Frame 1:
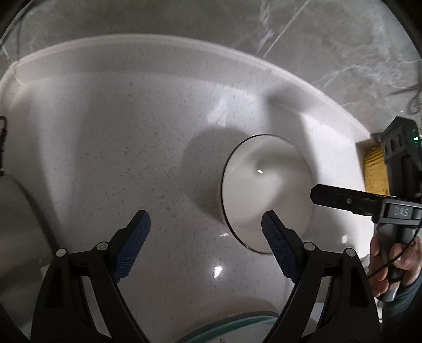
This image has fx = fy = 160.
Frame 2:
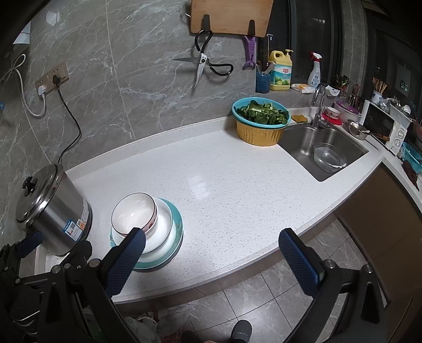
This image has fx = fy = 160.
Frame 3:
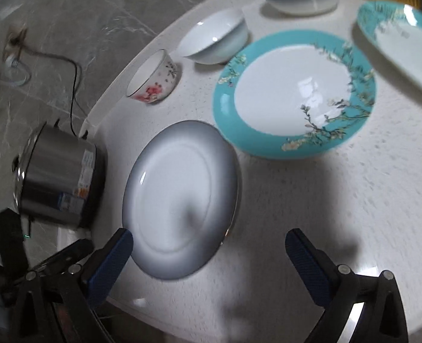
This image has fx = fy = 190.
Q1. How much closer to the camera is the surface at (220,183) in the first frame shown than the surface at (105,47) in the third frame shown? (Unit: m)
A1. 0.223m

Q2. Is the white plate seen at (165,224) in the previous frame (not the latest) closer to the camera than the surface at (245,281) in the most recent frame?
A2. no

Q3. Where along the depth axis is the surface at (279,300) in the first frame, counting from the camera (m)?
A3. 0.147m

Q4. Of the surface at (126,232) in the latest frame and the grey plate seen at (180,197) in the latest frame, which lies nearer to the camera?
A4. the surface at (126,232) in the latest frame

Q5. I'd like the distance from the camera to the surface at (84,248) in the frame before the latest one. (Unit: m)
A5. 0.116m

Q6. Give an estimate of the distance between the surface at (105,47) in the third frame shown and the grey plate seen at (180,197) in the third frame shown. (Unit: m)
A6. 0.491m

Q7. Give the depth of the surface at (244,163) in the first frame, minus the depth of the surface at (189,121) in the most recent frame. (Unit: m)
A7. -0.095m

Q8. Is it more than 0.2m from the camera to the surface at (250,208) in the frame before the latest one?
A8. yes

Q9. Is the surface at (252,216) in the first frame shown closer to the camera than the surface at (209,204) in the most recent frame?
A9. yes

